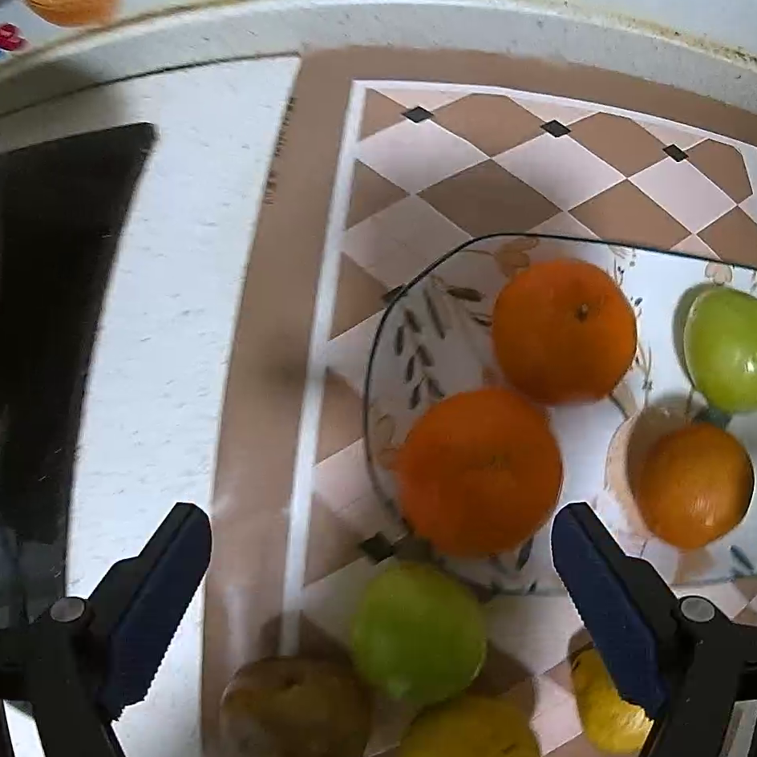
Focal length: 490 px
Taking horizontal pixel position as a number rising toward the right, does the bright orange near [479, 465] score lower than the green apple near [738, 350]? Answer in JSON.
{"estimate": "yes"}
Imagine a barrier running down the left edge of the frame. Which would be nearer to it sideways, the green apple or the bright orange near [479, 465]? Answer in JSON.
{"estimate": "the bright orange"}
